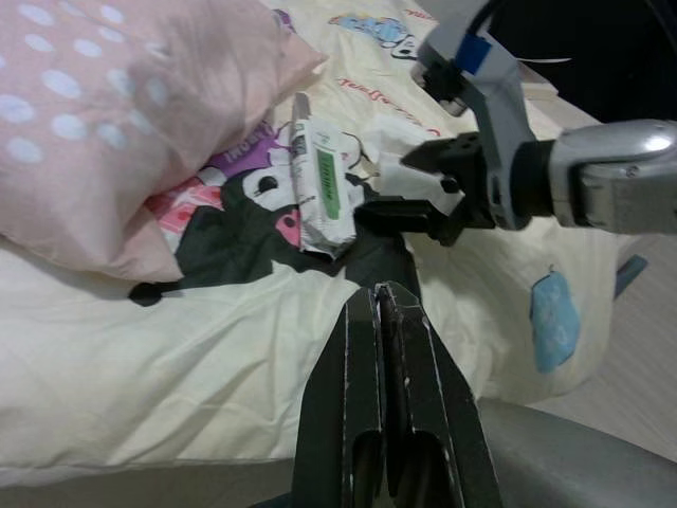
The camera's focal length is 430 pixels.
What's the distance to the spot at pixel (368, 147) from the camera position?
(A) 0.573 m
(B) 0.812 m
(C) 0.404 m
C
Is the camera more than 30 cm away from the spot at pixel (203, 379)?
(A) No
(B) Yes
A
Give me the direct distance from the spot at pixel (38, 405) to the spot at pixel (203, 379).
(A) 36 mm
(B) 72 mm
B
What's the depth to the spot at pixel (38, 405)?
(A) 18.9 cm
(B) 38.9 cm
A
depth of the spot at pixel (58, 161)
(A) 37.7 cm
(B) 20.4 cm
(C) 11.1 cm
B
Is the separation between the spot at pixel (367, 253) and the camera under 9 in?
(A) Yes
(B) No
B
